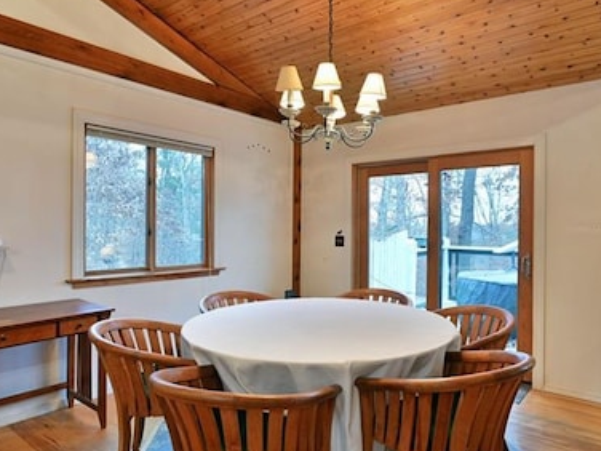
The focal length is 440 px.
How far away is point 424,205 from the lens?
13.7 ft

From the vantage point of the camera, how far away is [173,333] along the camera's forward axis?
8.29 ft

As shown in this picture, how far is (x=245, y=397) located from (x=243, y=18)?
9.93 ft

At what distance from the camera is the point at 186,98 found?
13.0 ft

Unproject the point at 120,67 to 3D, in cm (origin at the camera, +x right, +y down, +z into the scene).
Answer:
(-139, -123, 352)

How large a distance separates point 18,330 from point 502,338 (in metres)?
2.73

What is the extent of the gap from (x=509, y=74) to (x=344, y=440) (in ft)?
9.71

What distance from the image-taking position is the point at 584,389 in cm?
323

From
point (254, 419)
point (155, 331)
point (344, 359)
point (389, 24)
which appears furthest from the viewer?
point (389, 24)

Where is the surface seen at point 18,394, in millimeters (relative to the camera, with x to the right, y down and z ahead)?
(-1866, 1124, 3029)

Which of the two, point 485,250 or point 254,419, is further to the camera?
point 485,250

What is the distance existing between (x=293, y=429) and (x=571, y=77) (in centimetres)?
322

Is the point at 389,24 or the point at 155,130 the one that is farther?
the point at 155,130

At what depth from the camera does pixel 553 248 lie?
3.37m

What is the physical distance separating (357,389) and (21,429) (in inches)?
93.8

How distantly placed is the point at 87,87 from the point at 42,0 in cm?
62

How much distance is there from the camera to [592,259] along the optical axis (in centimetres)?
320

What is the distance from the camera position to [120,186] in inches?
141

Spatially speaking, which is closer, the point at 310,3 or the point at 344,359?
the point at 344,359

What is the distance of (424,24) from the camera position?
10.1 ft

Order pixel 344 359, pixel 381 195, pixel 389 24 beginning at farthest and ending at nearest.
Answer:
1. pixel 381 195
2. pixel 389 24
3. pixel 344 359

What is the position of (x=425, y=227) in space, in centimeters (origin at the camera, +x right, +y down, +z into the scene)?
(122, 2, 417)

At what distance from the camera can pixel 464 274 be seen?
3.90 meters
